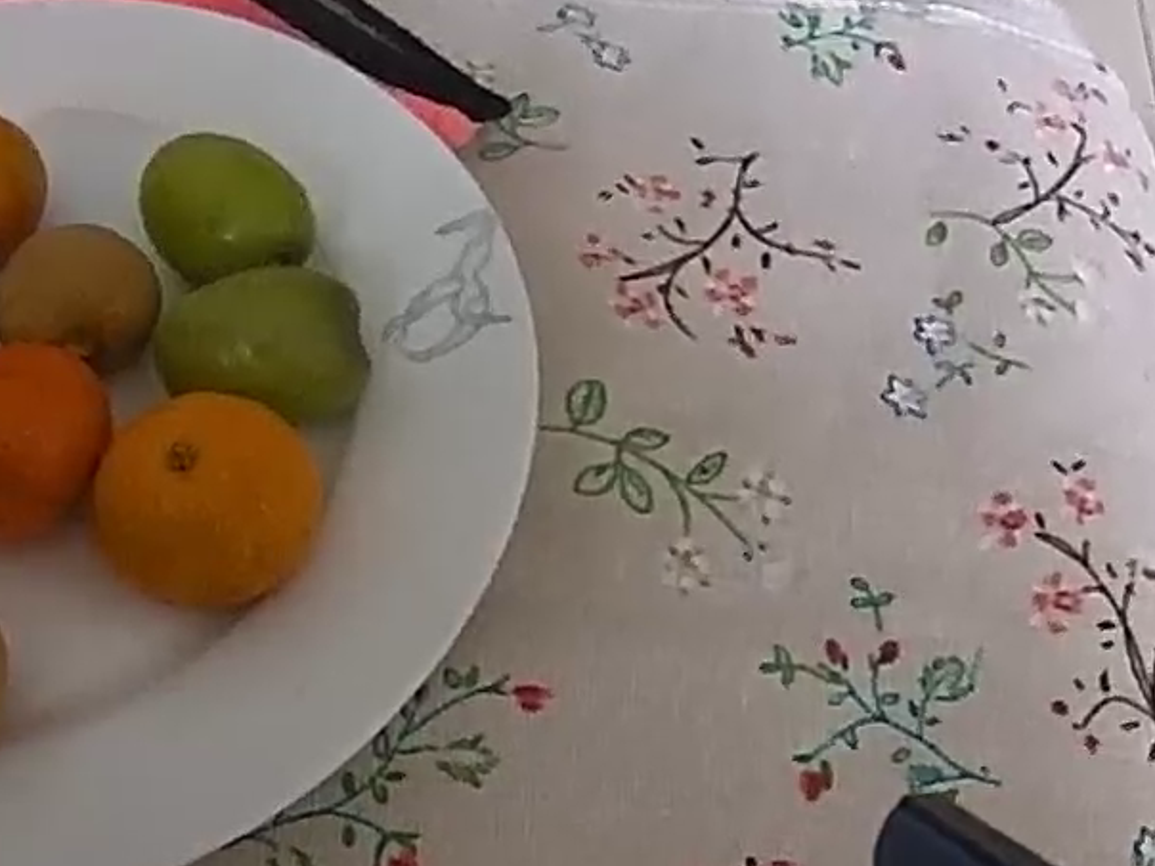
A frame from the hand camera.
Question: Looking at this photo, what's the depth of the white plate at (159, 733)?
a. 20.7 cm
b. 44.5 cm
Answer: a. 20.7 cm

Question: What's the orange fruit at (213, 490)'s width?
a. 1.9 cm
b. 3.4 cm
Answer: b. 3.4 cm

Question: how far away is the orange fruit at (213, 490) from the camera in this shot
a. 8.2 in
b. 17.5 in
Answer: a. 8.2 in

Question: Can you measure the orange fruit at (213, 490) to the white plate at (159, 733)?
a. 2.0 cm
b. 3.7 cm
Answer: b. 3.7 cm

